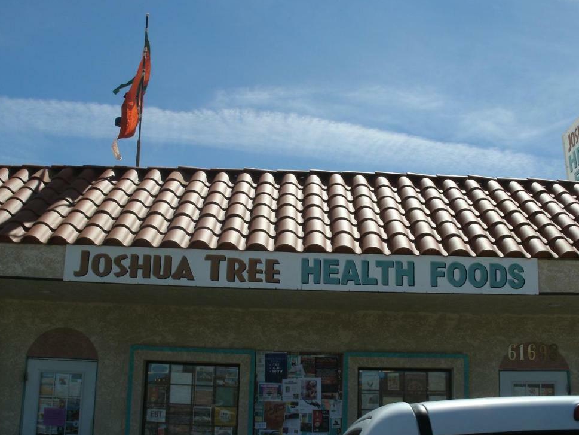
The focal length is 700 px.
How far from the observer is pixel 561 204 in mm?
9263

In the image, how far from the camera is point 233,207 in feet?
27.7

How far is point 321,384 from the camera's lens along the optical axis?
8.67 m

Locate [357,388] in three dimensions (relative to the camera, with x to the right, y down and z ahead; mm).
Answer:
(851, 2135, 8652)

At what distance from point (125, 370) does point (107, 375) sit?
230 millimetres

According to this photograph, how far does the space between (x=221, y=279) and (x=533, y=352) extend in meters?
4.27

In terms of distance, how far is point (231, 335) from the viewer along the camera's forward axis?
8.73 metres

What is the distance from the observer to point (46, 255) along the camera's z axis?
7170mm

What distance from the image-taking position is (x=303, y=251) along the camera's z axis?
708 centimetres

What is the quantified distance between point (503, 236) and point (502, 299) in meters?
0.72

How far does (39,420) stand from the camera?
28.7 ft

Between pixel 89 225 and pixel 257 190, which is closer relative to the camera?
pixel 89 225

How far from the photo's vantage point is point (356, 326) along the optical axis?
28.6ft

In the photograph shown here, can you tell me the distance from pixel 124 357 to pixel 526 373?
16.6 ft

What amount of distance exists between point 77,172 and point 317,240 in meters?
4.16

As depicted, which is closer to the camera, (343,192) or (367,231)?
(367,231)

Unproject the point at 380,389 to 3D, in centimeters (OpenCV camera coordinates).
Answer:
(115, 217, 875)

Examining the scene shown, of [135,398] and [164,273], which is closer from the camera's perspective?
[164,273]

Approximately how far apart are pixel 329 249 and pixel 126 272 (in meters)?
2.09

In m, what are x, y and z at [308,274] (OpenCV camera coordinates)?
(0.19, 0.57, 7.03)

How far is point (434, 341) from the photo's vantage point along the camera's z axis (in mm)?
8690
